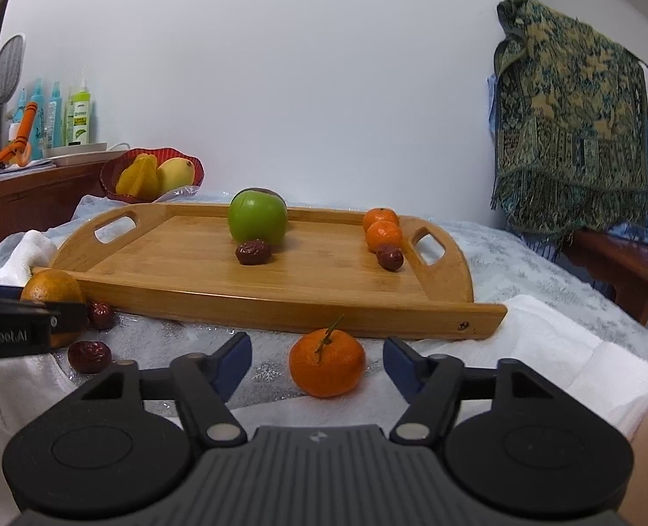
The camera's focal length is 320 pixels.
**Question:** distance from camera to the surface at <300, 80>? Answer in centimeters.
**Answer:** 69.1

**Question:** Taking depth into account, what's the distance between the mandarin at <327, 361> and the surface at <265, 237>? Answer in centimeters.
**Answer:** 16.8

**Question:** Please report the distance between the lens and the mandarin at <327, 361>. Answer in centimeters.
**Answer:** 15.0

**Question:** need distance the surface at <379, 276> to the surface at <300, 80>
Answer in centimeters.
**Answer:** 62.3

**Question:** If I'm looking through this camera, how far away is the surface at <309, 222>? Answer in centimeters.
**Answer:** 42.0

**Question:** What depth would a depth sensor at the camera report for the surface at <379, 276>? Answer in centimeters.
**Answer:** 27.4

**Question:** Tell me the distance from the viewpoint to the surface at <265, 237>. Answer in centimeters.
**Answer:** 29.2

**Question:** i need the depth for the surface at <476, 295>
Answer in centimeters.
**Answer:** 26.9

